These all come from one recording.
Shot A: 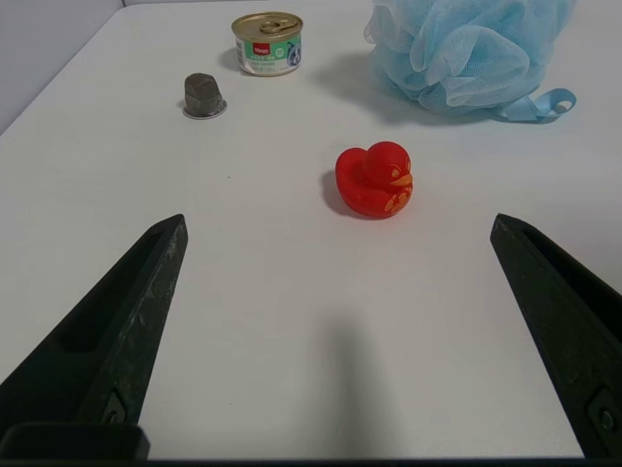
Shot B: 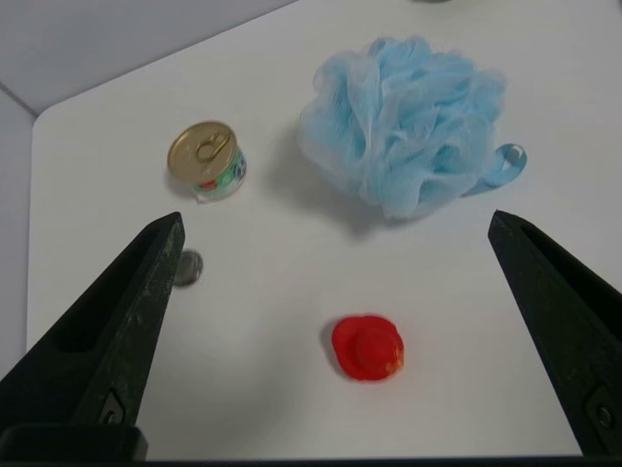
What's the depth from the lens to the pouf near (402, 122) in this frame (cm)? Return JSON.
{"value_cm": 25.8}
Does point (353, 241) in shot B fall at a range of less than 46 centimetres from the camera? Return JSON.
{"value": true}
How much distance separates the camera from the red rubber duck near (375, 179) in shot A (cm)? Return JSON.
{"value_cm": 23.5}
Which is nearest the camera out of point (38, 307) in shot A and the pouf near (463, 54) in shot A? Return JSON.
{"value": "point (38, 307) in shot A"}
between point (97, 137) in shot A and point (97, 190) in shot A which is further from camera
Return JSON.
{"value": "point (97, 137) in shot A"}
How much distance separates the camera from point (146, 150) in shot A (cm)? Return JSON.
{"value_cm": 30.8}
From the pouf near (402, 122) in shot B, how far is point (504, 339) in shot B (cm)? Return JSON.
{"value_cm": 16.0}
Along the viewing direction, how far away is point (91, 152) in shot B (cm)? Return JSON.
{"value_cm": 45.1}
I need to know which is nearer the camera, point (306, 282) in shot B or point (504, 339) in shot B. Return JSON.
{"value": "point (504, 339) in shot B"}
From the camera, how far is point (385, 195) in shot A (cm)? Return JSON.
{"value_cm": 23.8}
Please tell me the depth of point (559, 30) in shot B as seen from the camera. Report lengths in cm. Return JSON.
{"value_cm": 38.1}
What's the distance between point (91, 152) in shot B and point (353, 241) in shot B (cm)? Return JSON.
{"value_cm": 31.2}
